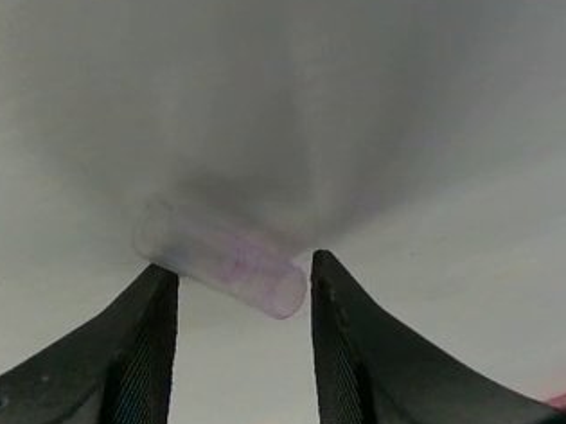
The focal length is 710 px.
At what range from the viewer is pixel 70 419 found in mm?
67

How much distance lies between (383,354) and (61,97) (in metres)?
0.065

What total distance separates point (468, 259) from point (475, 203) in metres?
0.020

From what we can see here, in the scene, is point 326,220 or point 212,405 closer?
point 326,220

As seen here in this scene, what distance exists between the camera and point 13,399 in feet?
0.249

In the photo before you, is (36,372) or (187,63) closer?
(36,372)

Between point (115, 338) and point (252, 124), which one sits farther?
point (252, 124)

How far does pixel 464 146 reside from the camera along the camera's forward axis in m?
0.142

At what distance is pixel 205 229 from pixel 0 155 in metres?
0.043

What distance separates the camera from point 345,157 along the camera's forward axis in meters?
0.137

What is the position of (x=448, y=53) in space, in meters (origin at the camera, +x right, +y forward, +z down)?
(0.029, 0.124, -0.028)

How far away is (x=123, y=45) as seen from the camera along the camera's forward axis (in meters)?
0.109

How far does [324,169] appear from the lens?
13.8 centimetres

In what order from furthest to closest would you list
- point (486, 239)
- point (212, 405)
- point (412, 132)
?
1. point (212, 405)
2. point (486, 239)
3. point (412, 132)

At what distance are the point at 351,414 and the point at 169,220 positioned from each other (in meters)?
0.067

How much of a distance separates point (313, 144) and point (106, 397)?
0.221 ft

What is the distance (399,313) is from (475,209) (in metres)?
0.037

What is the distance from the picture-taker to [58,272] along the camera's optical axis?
0.471ft

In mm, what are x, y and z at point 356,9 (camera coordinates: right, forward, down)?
(12, 114, -33)

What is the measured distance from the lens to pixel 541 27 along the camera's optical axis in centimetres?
12.4

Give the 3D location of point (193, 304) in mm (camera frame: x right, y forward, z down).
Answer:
(-21, 160, 21)

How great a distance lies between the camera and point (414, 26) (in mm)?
118

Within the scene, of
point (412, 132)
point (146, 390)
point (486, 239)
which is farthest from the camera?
point (486, 239)
